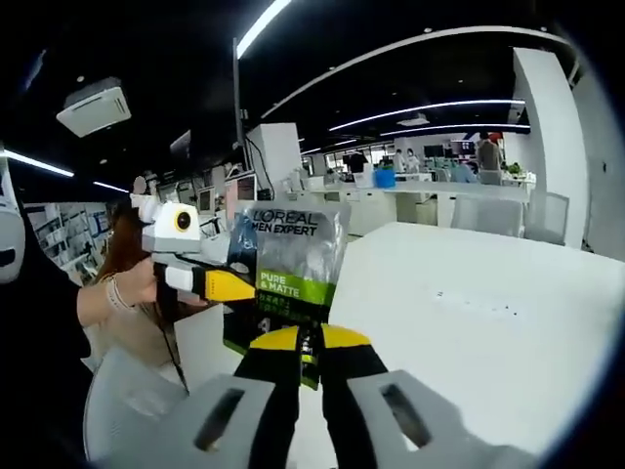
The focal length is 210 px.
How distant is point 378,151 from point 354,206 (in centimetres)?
324.7

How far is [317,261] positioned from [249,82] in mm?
3640

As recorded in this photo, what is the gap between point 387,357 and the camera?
12.40 inches

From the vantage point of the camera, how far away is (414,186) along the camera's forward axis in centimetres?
257.5

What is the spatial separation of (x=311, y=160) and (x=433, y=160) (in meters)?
3.243

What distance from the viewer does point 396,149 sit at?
201.79 inches

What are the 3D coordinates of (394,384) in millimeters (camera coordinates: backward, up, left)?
(-51, -51, -28)

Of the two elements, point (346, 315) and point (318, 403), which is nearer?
point (318, 403)

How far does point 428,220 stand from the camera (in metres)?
3.133

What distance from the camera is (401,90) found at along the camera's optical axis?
117.56 inches

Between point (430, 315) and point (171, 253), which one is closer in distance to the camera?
point (171, 253)

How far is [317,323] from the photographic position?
0.518ft

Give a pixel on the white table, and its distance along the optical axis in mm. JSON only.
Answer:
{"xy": [469, 313], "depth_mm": 344}

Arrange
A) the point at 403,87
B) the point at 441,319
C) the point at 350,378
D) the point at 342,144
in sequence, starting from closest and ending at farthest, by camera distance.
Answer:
the point at 350,378
the point at 441,319
the point at 403,87
the point at 342,144

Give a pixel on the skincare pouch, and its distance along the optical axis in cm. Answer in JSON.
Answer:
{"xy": [288, 278], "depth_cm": 17.0}

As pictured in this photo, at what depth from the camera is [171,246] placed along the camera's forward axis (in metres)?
0.208

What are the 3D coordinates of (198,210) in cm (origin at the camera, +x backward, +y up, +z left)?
(-161.2, 20.3, 98.6)

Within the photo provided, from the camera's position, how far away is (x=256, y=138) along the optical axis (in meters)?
4.281

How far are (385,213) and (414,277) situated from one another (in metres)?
2.258
